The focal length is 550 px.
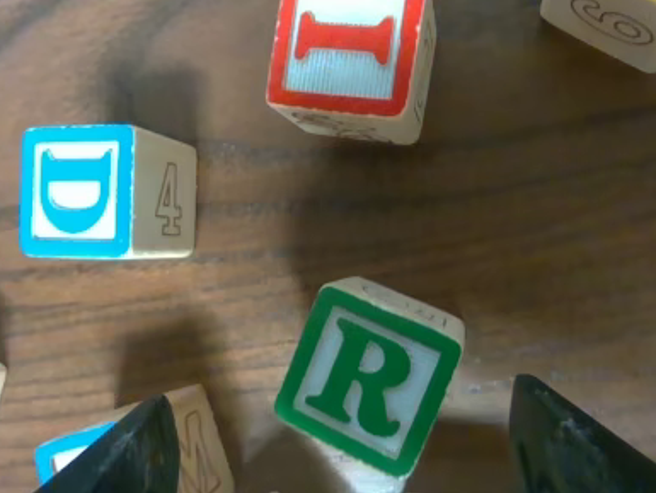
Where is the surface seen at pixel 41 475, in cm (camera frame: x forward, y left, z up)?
(12.6, 6.5, -5.2)

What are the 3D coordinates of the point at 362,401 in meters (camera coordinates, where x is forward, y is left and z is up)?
(0.108, -0.007, -0.030)

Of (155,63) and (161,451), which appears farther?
(155,63)

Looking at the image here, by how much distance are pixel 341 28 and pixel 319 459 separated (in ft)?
0.339

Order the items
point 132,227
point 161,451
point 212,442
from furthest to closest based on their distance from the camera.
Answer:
1. point 212,442
2. point 132,227
3. point 161,451

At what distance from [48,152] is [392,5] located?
0.084 metres

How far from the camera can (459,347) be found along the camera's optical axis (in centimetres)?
10.4

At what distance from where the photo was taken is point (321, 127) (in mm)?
129

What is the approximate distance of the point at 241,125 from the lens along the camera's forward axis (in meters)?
0.148

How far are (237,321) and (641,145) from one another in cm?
10.7

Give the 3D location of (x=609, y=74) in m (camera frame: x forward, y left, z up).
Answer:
(0.126, -0.065, 0.040)

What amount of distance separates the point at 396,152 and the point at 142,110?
0.241ft

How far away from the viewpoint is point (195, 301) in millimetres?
151

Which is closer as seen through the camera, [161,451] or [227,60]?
[161,451]

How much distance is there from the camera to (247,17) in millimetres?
148

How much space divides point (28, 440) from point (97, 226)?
0.272 ft

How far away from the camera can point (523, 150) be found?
130mm

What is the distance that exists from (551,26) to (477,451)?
4.02 inches

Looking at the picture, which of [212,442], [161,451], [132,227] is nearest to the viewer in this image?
[161,451]

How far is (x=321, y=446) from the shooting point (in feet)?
0.465

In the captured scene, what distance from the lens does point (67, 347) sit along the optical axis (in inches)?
6.33

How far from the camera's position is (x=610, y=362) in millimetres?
125
